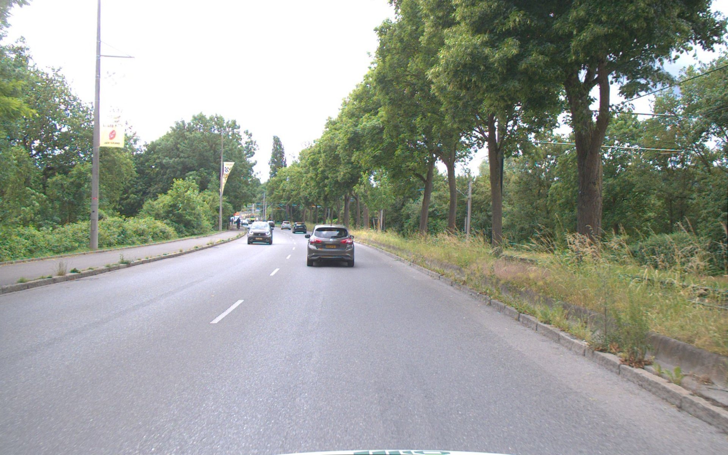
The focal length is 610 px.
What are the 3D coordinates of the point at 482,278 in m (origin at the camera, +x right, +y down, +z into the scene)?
(2.55, 1.18, 13.95)

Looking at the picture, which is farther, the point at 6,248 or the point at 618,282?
the point at 6,248

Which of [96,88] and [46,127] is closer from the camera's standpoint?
[96,88]

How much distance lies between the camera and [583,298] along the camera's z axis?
9.36 m

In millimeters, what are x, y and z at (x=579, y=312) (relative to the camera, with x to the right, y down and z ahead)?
(3043, 1230, 8898)

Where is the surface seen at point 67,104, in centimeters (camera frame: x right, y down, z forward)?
(-2851, -1070, 5763)

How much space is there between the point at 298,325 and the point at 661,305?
5.10m

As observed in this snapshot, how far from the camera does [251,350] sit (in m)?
7.53

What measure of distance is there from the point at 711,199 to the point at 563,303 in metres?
25.7

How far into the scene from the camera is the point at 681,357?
6320 mm

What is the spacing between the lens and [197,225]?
169ft

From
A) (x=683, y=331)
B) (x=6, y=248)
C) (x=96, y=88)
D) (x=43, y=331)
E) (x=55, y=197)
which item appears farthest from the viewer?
(x=55, y=197)

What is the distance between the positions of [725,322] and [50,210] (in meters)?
50.7

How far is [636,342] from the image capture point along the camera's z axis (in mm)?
6586

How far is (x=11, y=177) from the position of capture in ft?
104

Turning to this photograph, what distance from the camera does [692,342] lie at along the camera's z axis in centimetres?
629

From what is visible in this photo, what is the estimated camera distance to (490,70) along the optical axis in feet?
34.6

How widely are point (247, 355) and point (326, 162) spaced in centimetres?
5891

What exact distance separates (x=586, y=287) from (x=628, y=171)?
36.0m

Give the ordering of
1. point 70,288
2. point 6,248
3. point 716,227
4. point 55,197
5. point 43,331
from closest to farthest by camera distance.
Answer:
point 43,331, point 70,288, point 6,248, point 716,227, point 55,197

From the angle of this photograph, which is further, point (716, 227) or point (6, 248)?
point (716, 227)

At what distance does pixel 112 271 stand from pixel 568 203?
1510 inches

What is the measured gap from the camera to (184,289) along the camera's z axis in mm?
14364
